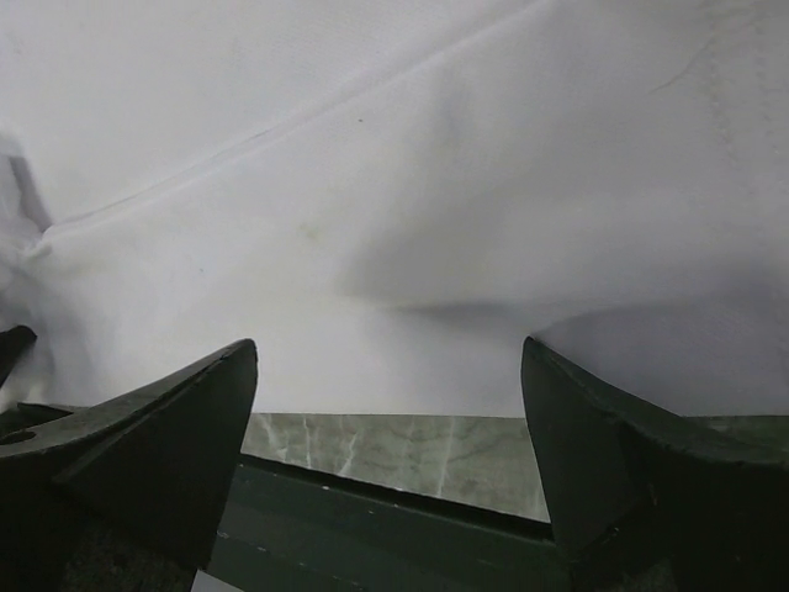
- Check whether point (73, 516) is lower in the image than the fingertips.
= Yep.
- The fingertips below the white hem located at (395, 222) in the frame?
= Yep.
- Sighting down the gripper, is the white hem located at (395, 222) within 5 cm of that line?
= Yep.
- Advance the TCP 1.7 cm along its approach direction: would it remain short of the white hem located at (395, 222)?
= Yep.
